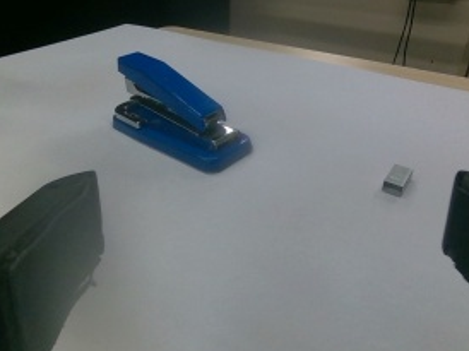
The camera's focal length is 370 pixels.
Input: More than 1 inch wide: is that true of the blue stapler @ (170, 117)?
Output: Yes
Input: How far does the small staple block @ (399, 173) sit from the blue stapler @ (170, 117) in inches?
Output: 6.9 inches
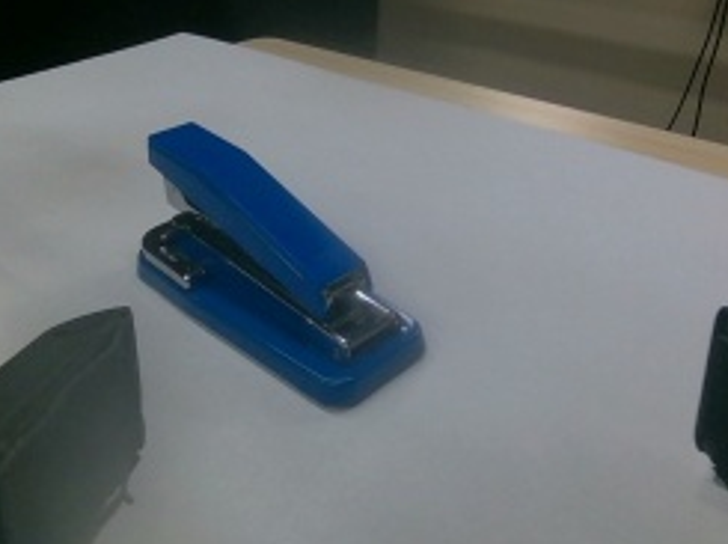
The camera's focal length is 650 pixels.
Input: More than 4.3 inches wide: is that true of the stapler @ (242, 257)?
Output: No
